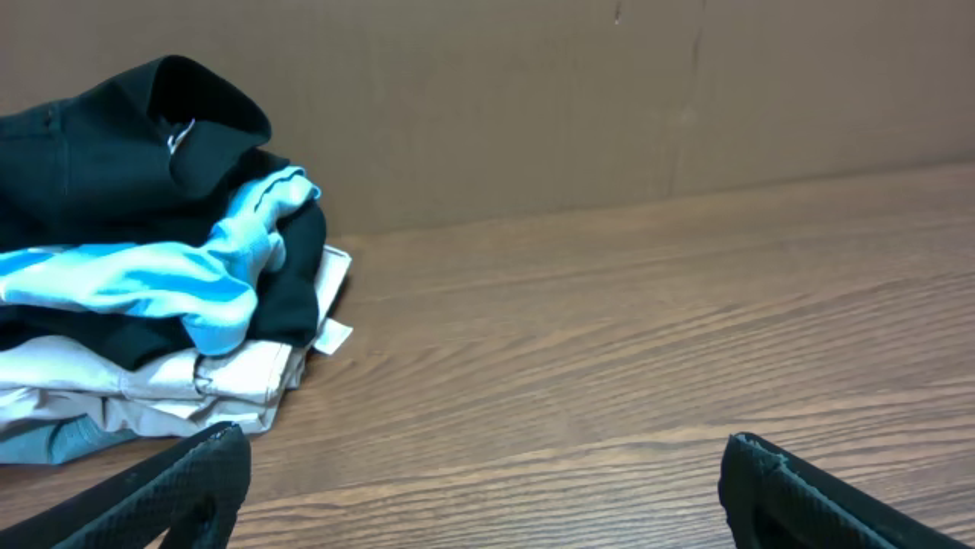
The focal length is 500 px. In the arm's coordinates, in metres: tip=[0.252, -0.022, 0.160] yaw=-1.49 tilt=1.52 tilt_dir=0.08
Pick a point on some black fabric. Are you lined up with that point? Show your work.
Black fabric: pixel (96, 185)
Where the gripper would land, going straight down: below the image
Error right in the image ≈ -0.244 m
Error up in the image ≈ 0.227 m
Image right, in the arm's axes = (cos(yaw), sin(yaw)) = (cos(-1.49), sin(-1.49)) = (0.081, -0.997)
Image up, in the arm's axes = (-sin(yaw), cos(yaw)) = (0.997, 0.081)
Move = error right × image right + error up × image up = -0.244 × (0.081, -0.997) + 0.227 × (0.997, 0.081) = (0.207, 0.262) m
Target = tip + move = (0.252, -0.022) + (0.207, 0.262) = (0.459, 0.240) m
Distance to move = √(0.207² + 0.262²) = 0.334 m
Lined up (within 0.02 m)? 0.334 ≥ 0.02, so no
